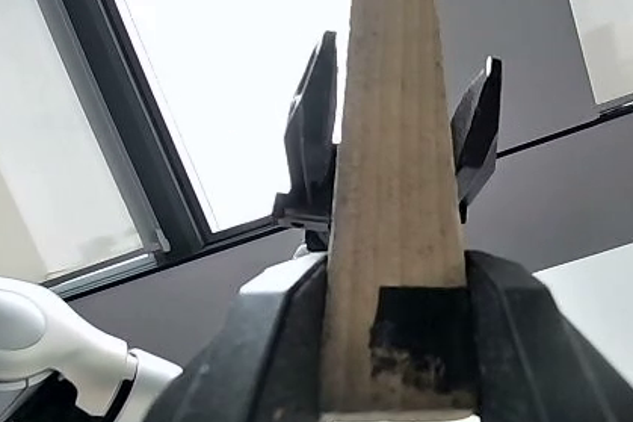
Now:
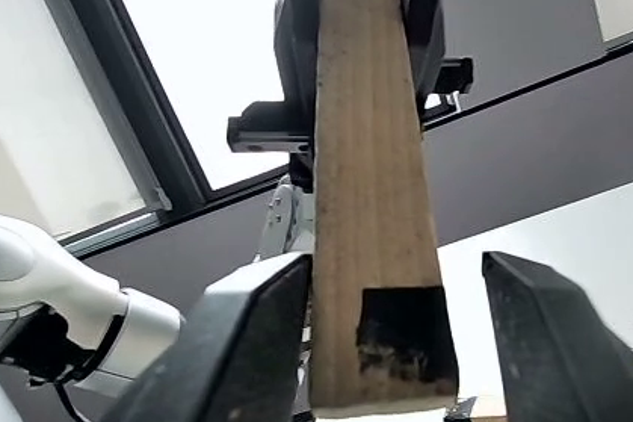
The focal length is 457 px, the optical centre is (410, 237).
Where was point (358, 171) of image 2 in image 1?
moved
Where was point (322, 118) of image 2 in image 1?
moved
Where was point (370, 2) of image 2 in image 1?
moved
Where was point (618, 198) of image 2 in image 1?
[617, 259]
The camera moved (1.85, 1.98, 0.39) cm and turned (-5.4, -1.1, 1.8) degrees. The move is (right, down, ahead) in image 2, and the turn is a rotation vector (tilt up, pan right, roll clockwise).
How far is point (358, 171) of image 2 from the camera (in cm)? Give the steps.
Same point in image 1: it moved, so can't triangulate
Depth ≈ 12.9 cm
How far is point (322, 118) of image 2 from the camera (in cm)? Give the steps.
Same point in image 1: it moved, so can't triangulate
Depth ≈ 14.2 cm
